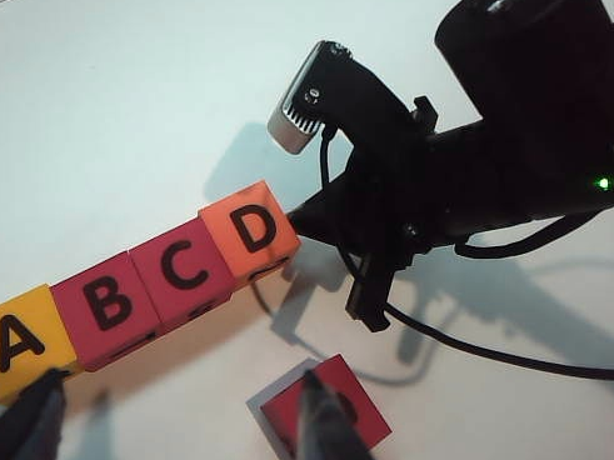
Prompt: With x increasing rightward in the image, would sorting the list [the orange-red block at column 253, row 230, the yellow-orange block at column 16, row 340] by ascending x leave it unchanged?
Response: no

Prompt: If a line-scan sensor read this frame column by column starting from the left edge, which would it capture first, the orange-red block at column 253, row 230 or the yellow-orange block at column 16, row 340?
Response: the yellow-orange block

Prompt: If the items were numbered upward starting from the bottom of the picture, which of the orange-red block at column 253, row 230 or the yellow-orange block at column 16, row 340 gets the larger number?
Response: the orange-red block

